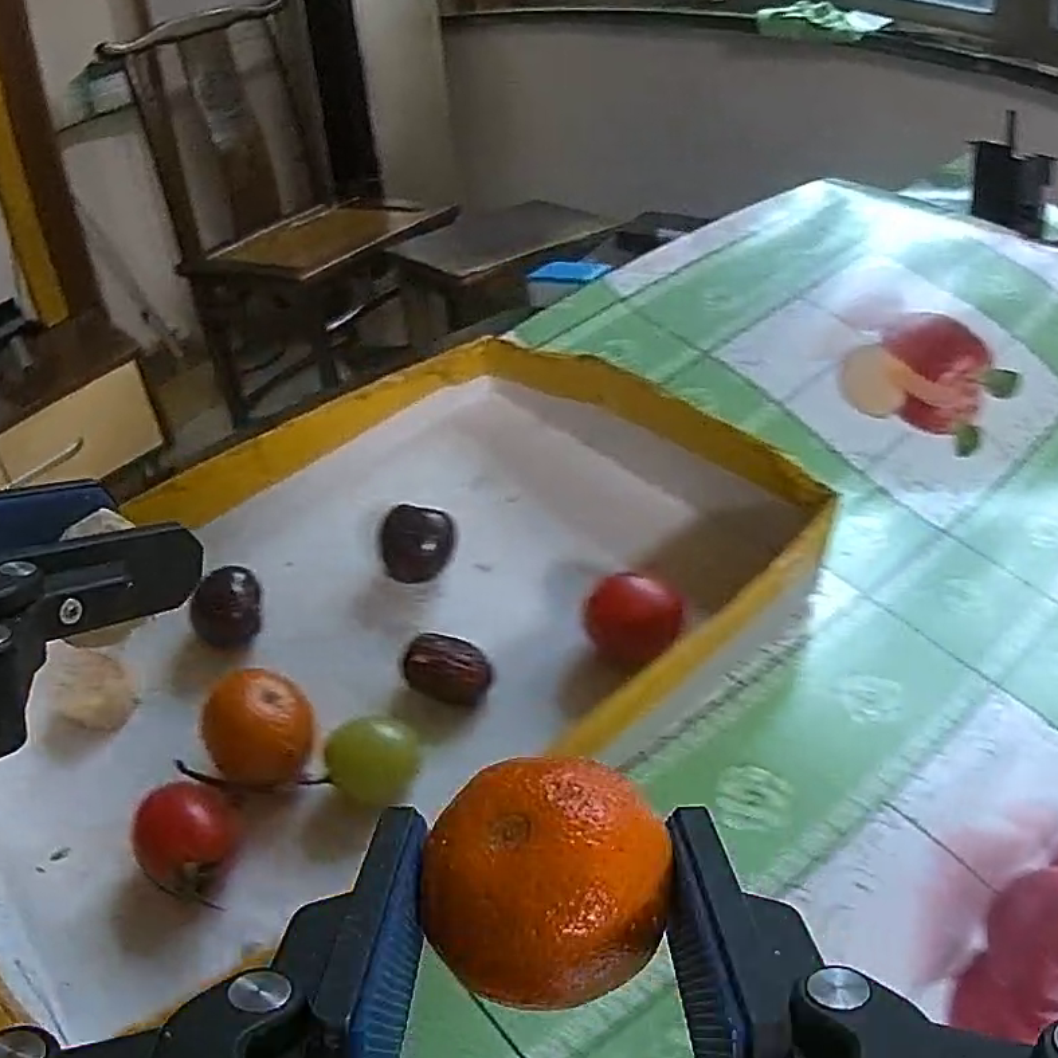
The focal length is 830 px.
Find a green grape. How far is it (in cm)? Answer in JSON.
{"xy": [369, 757], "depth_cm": 22.9}
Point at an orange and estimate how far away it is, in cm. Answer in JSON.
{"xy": [548, 859], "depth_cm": 9.8}
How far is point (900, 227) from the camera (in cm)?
41.3
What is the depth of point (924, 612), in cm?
28.1
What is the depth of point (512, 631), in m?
0.285
